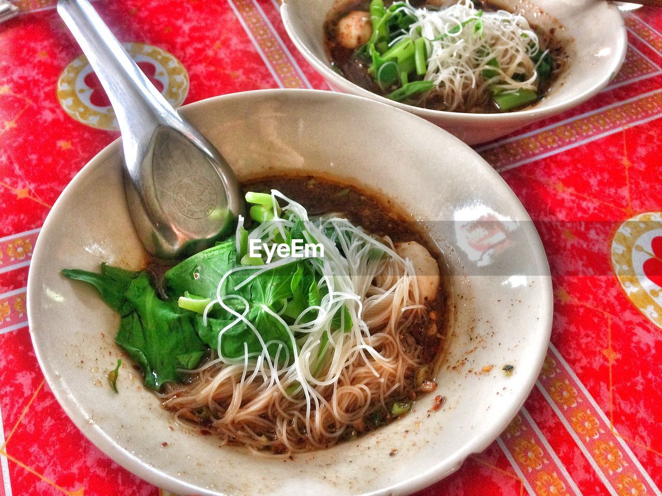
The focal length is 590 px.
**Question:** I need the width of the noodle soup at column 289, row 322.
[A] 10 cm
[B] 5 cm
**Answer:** [A] 10 cm

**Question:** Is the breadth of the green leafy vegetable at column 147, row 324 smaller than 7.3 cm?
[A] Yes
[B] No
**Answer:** [A] Yes

